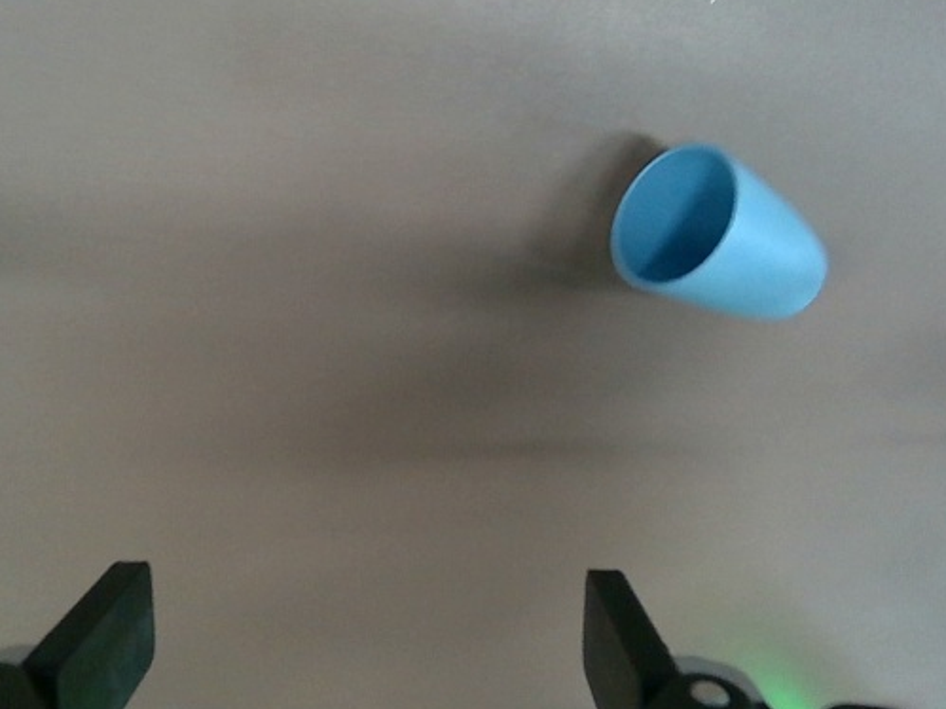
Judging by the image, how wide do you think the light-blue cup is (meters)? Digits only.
0.075
